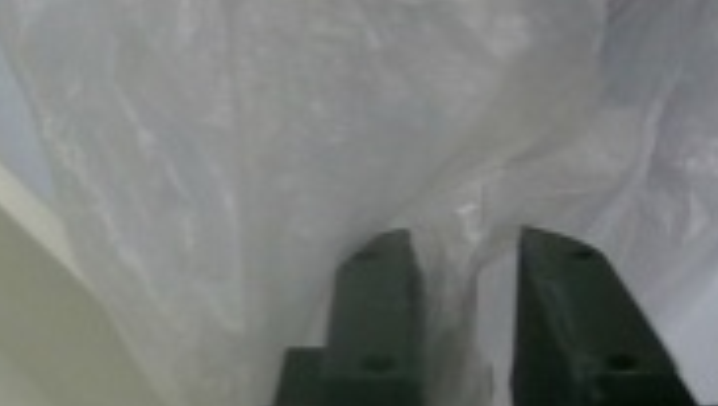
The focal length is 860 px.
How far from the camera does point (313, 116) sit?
0.10 meters

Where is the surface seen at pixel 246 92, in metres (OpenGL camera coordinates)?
(-0.013, 0.013, -0.100)

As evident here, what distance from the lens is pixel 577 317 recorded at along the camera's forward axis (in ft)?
0.28

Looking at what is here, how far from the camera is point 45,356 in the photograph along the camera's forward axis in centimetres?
16.4

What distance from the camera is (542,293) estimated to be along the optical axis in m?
0.09

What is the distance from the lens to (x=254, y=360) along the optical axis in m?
0.10

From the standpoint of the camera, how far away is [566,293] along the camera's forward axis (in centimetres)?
8.9

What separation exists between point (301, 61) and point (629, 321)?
0.154 ft

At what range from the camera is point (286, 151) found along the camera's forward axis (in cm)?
9.9

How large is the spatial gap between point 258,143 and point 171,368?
28 mm

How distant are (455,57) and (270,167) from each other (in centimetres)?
2.6

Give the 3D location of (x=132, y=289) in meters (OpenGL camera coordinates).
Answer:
(-0.026, -0.010, -0.099)

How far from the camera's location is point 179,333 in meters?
0.10

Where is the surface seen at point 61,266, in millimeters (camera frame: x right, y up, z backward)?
(-35, -7, -101)

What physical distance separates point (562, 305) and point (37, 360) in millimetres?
119

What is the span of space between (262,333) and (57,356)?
0.241 feet

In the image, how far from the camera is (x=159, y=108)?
0.348ft
